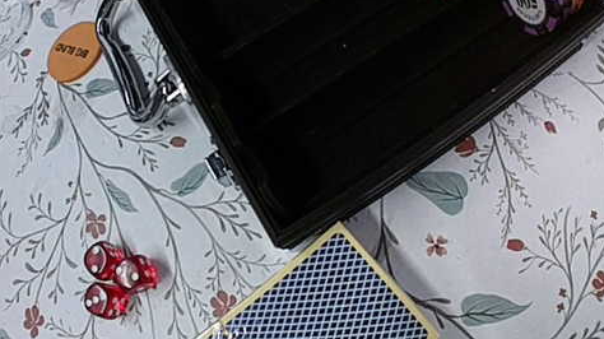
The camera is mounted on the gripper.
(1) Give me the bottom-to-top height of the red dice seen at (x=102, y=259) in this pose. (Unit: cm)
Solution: Its top is 1.6 cm up.
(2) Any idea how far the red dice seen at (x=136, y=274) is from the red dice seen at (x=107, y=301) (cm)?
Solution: approx 2.2 cm
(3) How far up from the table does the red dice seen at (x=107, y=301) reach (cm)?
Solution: It's 1.6 cm tall.
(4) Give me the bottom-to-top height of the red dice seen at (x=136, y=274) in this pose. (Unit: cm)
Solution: I'd say 1.6 cm.
